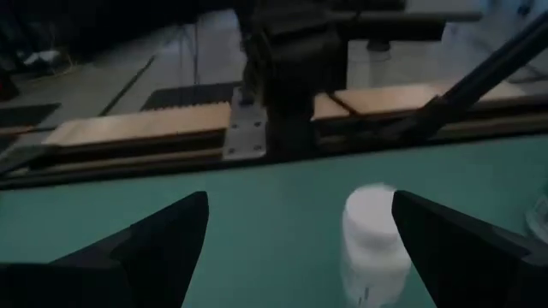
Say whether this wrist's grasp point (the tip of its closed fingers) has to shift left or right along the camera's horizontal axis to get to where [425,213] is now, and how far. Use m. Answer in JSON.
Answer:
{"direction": "right", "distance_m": 0.037}

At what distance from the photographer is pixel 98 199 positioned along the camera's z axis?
314mm

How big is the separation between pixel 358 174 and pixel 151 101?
245.0 centimetres

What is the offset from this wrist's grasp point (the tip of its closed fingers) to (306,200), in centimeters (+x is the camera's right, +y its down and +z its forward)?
(2.1, 2.6, 17.1)

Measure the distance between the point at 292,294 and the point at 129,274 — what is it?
176mm

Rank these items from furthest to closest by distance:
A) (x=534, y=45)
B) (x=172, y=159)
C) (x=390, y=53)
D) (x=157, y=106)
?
(x=390, y=53) → (x=157, y=106) → (x=172, y=159) → (x=534, y=45)

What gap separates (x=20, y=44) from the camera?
3.078 meters

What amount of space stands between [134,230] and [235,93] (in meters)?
0.406

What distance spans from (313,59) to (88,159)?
0.319 m

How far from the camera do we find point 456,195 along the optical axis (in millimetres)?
266

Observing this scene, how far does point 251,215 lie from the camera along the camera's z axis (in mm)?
274

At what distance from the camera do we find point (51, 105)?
2596mm

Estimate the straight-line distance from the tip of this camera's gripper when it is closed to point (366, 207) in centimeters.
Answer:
7.1

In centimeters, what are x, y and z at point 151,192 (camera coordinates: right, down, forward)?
(-14.1, 4.1, 31.4)

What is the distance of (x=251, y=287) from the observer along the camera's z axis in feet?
0.715

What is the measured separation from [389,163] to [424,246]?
0.235 meters

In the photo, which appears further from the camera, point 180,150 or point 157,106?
point 157,106

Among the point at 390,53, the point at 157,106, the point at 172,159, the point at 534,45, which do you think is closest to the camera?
the point at 534,45

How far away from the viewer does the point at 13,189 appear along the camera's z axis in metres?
0.338

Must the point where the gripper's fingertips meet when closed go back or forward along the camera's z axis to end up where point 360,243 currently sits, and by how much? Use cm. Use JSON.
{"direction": "forward", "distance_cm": 5.1}

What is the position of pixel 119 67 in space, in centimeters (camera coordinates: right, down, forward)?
(-185.3, -105.7, 324.6)

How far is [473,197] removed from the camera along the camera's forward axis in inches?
10.33

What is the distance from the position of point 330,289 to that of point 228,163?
178 mm

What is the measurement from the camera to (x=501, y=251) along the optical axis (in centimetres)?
6.1

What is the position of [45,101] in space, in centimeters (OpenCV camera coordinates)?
(-226.8, -54.3, 269.6)

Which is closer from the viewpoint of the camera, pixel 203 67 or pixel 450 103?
pixel 450 103
